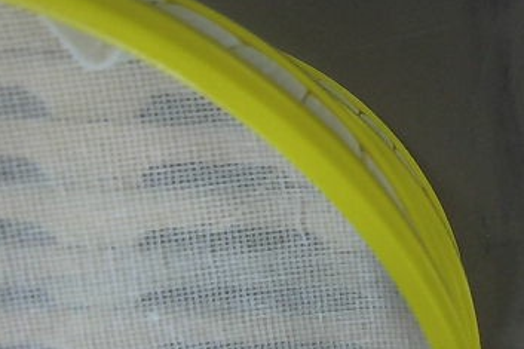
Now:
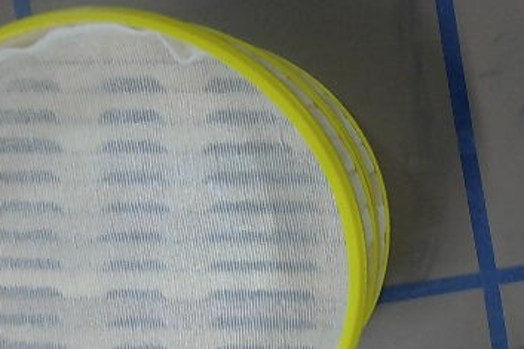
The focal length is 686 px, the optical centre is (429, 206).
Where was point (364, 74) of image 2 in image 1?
[415, 88]
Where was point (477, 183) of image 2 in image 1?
out of view
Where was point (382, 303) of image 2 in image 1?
out of view
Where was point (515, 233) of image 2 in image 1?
out of view
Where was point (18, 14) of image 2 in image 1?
out of view
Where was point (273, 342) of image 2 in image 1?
out of view
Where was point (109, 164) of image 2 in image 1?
out of view
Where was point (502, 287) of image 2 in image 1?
out of view
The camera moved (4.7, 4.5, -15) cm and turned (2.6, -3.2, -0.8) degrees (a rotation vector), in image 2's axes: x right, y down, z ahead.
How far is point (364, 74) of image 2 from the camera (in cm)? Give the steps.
Same point in image 1: (415, 88)
Lens distortion: small
With the camera's turn undone = (415, 88) rotated by (-2.6, 3.2, 0.8) degrees = (455, 120)
Shift in x = 455 - 364 = 91 px
Pixels from centre = 455 - 429 = 26 px
Depth = (focal length * move right - pixels from centre * move ahead) / shift = (686 * 4.7 - 26 * (-15)) / 91 = (3224.2 - (-390)) / 91 = 3614.2 / 91 = 39.7 cm
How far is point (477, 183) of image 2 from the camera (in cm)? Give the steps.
Same point in image 1: out of view, so can't triangulate
Estimated depth ~ 40.2 cm
